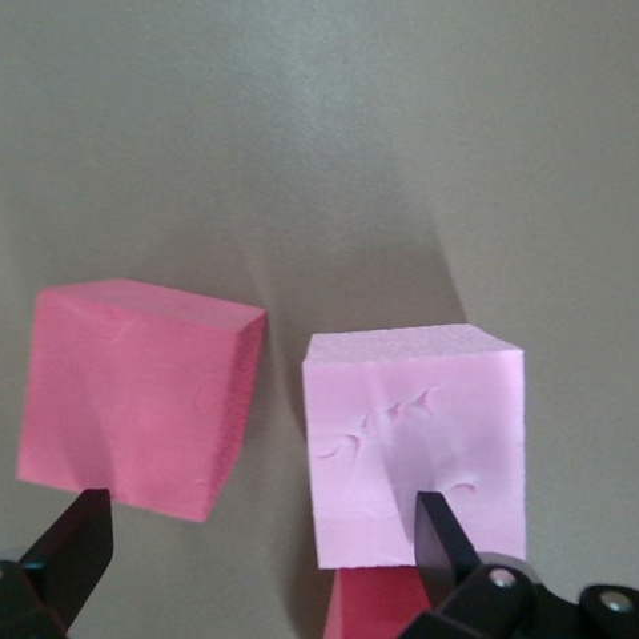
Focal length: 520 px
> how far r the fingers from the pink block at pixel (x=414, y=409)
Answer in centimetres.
The gap is 6.2 centimetres.
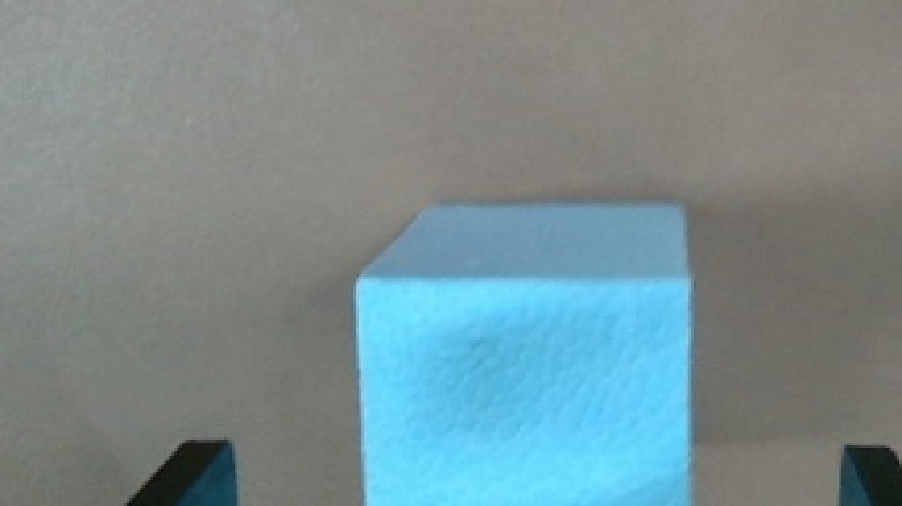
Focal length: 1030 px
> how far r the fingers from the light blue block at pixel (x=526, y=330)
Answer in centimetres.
The gap is 2.8 centimetres.
